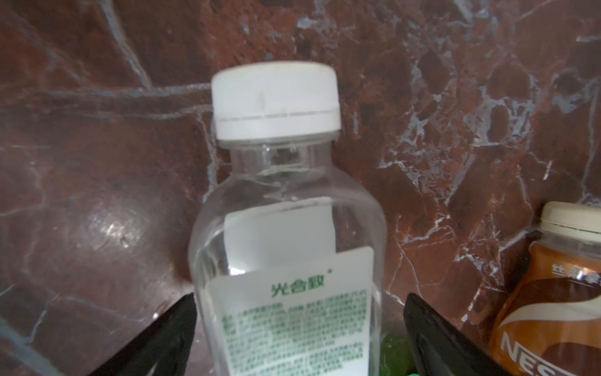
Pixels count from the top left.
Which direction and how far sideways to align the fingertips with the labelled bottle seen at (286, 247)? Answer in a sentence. To line the gripper up with the labelled bottle seen at (286, 247), it needs to move 0.3cm to the left.
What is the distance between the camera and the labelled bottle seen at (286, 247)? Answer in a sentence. The z-distance from the camera to the labelled bottle seen at (286, 247) is 6.3cm.
